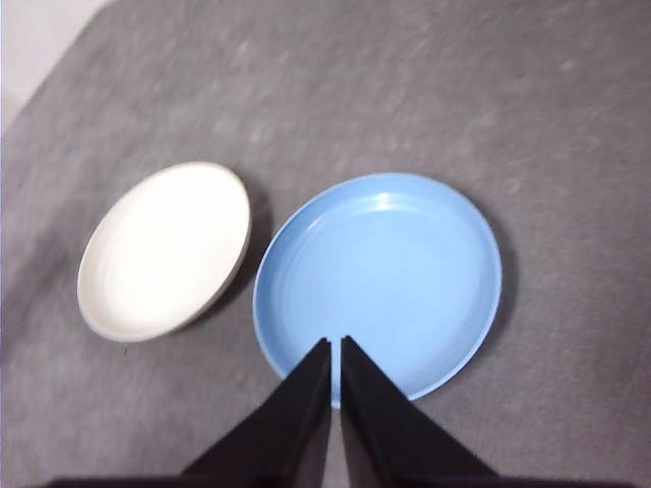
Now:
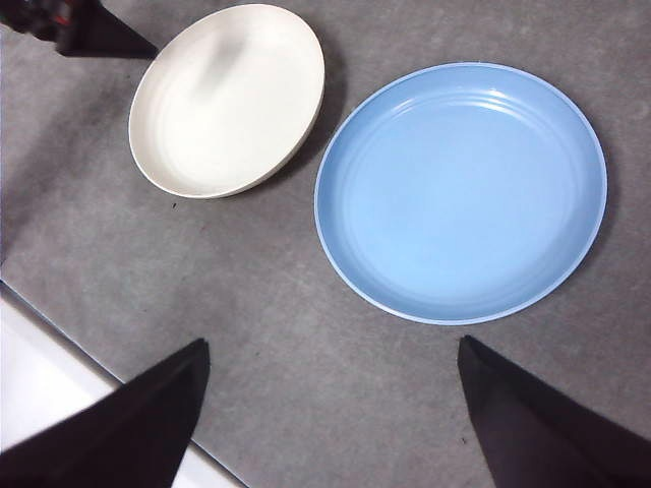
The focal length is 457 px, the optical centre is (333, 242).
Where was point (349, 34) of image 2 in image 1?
[268, 173]
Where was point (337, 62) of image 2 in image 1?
[261, 197]
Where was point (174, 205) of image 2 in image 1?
[125, 352]
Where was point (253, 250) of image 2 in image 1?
[205, 378]
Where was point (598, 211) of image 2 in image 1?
[495, 273]
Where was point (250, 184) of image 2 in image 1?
[194, 314]
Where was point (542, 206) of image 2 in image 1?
[453, 280]
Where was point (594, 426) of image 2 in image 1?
on the gripper
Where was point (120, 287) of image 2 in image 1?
[76, 446]
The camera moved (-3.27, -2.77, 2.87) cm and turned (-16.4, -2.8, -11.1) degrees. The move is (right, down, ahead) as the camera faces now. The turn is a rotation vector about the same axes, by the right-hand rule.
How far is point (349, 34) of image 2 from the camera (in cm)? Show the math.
Match in image 1: (268, 173)
Lens distortion: small
Corrected for the turn = (268, 173) rotated by (16.4, 2.8, 11.1) degrees = (315, 20)
Disparity in x = 315 − 349 = -34 px
Pixels from centre = 315 − 333 = -18 px
Depth = (focal length × move right − pixels from centre × move ahead) / disparity = (457 × (-3.27) − (-18) × 2.87) / (-34) = (-1494.39 − (-51.66)) / (-34) = -1442.73 / (-34) = 42.4 cm
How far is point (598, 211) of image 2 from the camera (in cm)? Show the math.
Match in image 1: (495, 273)
Lens distortion: small
Corrected for the turn = (495, 273) rotated by (16.4, 2.8, 11.1) degrees = (526, 175)
Disparity in x = 526 − 598 = -72 px
Pixels from centre = 526 − 333 = 193 px
Depth = (focal length × move right − pixels from centre × move ahead) / disparity = (457 × (-3.27) − 193 × 2.87) / (-72) = (-1494.39 − 553.91) / (-72) = -2048.3 / (-72) = 28.4 cm
